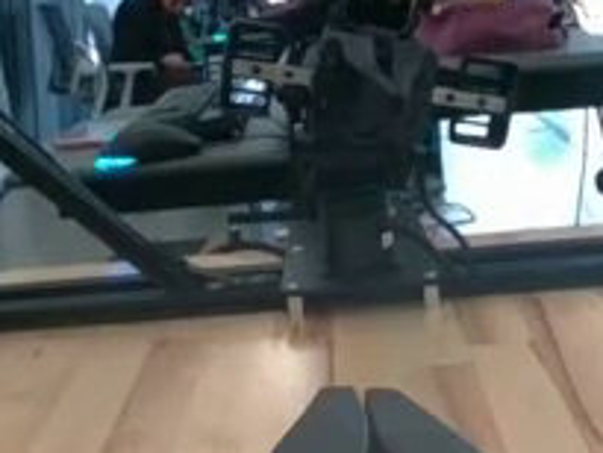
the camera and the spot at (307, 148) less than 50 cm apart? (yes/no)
No
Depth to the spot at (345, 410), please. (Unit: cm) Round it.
10 cm
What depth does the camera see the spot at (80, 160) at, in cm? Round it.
107 cm
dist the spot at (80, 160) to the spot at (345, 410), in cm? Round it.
100 cm
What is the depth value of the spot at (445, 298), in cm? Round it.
76 cm
